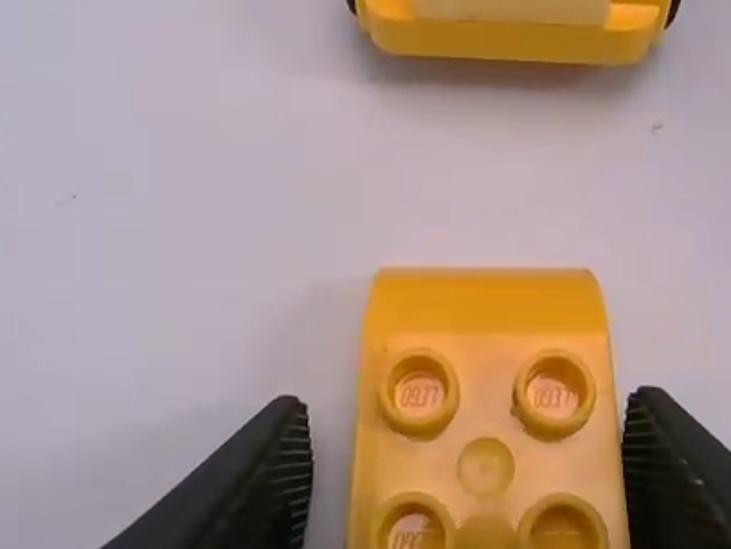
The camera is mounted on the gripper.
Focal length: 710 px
How far does the loose block sit from the gripper fingertips?
1.5 centimetres.
